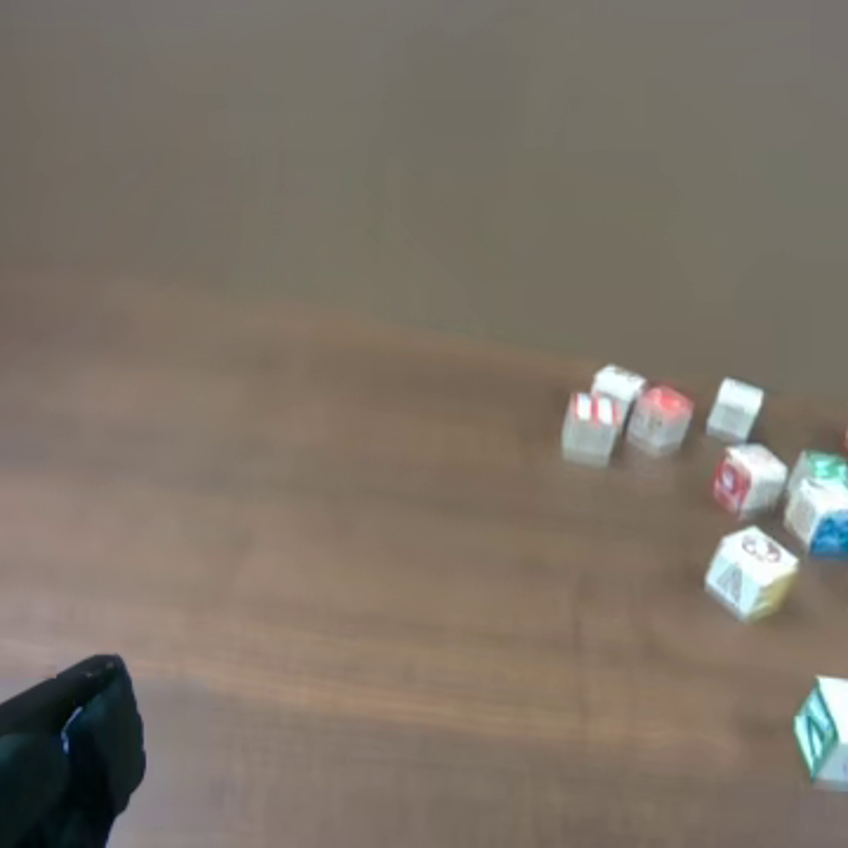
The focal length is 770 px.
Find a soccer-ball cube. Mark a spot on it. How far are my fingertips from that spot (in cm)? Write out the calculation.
Where the fingertips would meet: pixel (505, 696), depth ~ 9.5 cm
Soccer-ball cube: pixel (752, 472), depth ~ 46.4 cm
Forward = object depth - fingertip depth = 46.4 - 9.5 = 36.9 cm
Right of the fingertips ~ 14.6 cm
Down from the fingertips ~ -0.6 cm
Straight-line distance = sqrt(forward**2 + right**2 + down**2) = sqrt(36.9**2 + 14.6**2 + (-0.6)**2) = 39.7 cm
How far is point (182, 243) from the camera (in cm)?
59.5
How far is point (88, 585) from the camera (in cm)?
32.6
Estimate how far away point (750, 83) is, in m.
0.536
